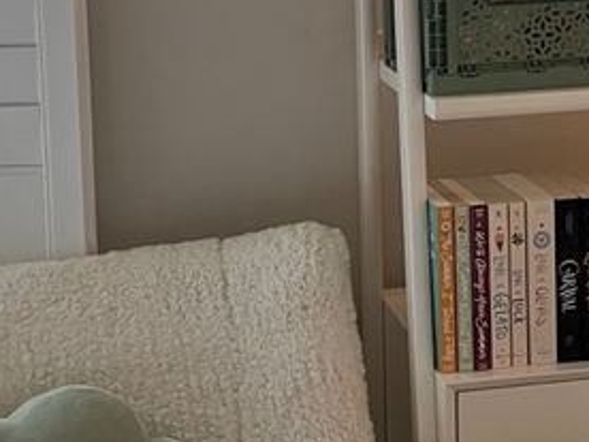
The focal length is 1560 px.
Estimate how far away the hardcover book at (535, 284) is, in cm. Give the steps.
Edges: (526, 179), (538, 369)
True size ~ 24.0 cm
Size in pixels = sqrt((538 - 526)**2 + (369 - 179)**2) = 190 px
Depth = focal length * true size / size in pixels = 1560 * 24.0 / 190 = 197.1 cm
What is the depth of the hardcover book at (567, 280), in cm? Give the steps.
Edges: (568, 196), (567, 362)
True size ~ 21.0 cm
Size in pixels = sqrt((568 - 567)**2 + (362 - 196)**2) = 166 px
Depth = focal length * true size / size in pixels = 1560 * 21.0 / 166 = 197.3 cm
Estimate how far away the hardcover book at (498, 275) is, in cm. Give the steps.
Edges: (495, 183), (504, 370)
True size ~ 23.5 cm
Size in pixels = sqrt((504 - 495)**2 + (370 - 183)**2) = 187 px
Depth = focal length * true size / size in pixels = 1560 * 23.5 / 187 = 196.0 cm
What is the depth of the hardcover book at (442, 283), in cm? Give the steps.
Edges: (442, 194), (445, 375)
True size ~ 22.6 cm
Size in pixels = sqrt((445 - 442)**2 + (375 - 194)**2) = 181 px
Depth = focal length * true size / size in pixels = 1560 * 22.6 / 181 = 194.8 cm
